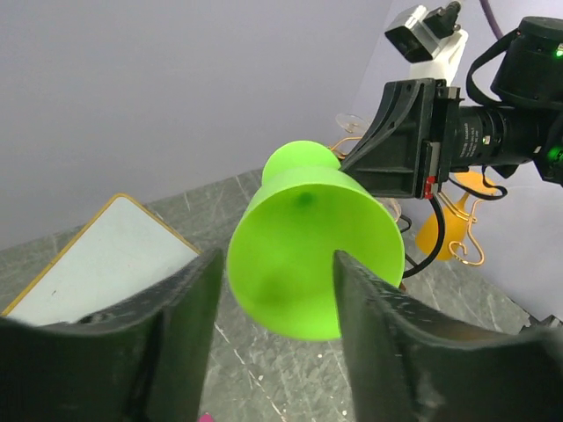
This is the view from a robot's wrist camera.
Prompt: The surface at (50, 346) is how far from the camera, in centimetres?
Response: 5.3 centimetres

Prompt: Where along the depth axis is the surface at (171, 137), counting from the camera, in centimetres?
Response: 70.0 centimetres

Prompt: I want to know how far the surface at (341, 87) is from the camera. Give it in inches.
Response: 37.5 inches

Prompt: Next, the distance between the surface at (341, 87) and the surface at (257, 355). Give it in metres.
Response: 0.729 metres

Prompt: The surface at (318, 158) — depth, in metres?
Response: 0.303 metres

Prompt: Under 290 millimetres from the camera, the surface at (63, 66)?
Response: no

